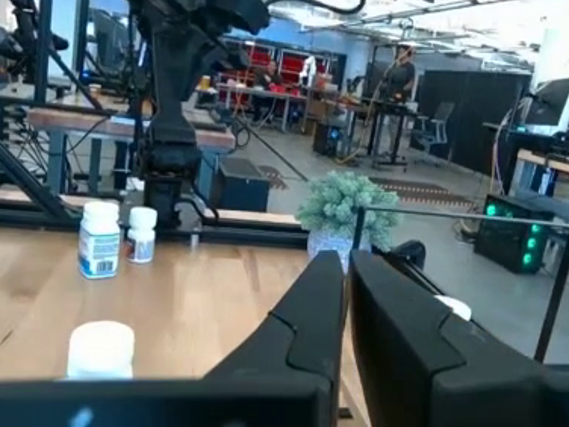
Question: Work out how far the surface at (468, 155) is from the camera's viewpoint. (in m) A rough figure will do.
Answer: The depth at the surface at (468, 155) is 5.2 meters.

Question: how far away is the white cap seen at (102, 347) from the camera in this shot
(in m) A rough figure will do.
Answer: The depth of the white cap seen at (102, 347) is 0.3 meters.

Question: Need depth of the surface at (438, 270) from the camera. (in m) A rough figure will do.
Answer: The surface at (438, 270) lies at roughly 3.4 meters from the camera.

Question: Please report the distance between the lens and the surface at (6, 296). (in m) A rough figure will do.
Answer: The distance between the lens and the surface at (6, 296) is 0.5 meters.

